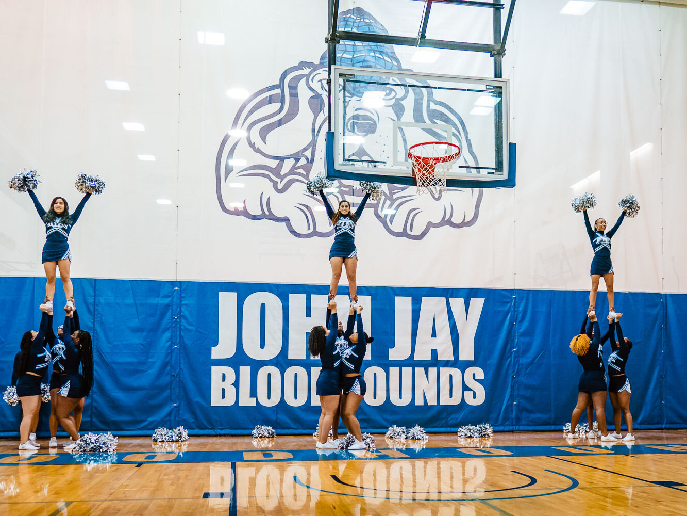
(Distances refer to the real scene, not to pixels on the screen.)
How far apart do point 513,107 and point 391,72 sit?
4.50 m

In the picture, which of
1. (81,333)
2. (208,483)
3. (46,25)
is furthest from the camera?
(46,25)

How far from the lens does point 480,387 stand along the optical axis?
10911mm

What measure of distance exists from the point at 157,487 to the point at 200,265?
16.3 feet

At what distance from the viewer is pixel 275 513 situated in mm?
4827

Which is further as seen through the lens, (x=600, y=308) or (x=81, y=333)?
(x=600, y=308)

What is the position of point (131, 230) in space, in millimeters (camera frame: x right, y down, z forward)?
(-3494, -445, 10204)

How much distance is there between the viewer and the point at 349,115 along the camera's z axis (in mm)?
7937

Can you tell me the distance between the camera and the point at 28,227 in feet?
32.6

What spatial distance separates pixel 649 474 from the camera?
652cm

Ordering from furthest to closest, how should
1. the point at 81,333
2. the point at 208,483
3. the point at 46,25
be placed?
the point at 46,25 → the point at 81,333 → the point at 208,483

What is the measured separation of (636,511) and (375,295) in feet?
20.7

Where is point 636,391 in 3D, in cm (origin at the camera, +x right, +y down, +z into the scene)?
(536, 243, 1129)

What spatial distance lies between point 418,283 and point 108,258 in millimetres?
5241

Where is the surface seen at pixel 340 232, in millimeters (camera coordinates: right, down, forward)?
(-37, -369, 8946)

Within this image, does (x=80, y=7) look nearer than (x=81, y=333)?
No

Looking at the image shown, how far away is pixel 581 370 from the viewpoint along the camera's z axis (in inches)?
439

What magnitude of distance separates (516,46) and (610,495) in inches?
345

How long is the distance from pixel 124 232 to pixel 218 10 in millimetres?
4217

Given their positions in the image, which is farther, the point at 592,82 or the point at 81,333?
the point at 592,82

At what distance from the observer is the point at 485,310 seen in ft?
36.4

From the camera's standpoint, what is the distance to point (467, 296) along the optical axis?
1102cm

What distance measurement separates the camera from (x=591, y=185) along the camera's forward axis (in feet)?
38.1
